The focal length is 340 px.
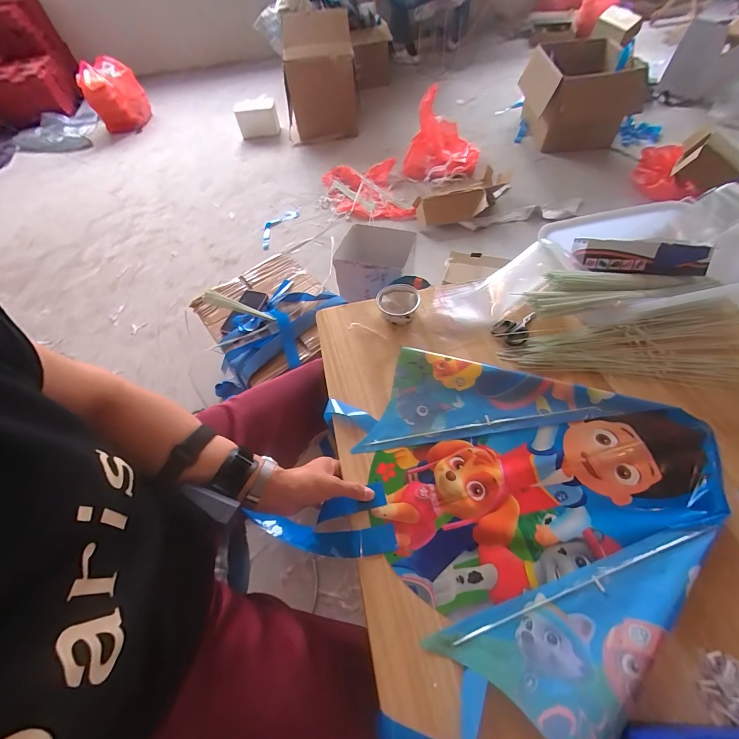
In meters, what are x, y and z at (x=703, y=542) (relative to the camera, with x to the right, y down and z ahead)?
(0.413, 0.214, 0.420)

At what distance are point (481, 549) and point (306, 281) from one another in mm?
897

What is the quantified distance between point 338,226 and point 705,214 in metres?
1.465

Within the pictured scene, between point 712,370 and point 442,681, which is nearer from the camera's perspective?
point 442,681

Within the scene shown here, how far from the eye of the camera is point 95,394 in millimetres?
352

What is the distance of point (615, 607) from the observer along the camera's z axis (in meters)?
0.395

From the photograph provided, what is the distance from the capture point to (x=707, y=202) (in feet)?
2.163

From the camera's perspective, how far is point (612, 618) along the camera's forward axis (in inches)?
15.31

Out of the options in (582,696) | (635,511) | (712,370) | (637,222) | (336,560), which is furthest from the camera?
(336,560)

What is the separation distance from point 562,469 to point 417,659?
0.311 meters

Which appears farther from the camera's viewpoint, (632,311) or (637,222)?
(637,222)

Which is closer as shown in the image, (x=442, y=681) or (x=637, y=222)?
(x=442, y=681)

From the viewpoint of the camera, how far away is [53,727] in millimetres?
193

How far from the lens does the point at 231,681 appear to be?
0.389m

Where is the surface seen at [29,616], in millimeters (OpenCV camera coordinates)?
(-195, 142, 195)

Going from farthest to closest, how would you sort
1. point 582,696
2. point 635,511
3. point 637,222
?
point 637,222
point 635,511
point 582,696

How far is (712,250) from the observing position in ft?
2.015

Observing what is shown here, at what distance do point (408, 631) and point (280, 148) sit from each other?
2.843m

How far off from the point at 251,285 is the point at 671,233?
3.554ft

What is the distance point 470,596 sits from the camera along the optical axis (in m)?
0.419

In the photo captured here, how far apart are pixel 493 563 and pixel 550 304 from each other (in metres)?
0.377

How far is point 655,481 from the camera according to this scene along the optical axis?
1.562ft

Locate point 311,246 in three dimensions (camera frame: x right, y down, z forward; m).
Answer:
(-0.284, -0.609, 1.678)
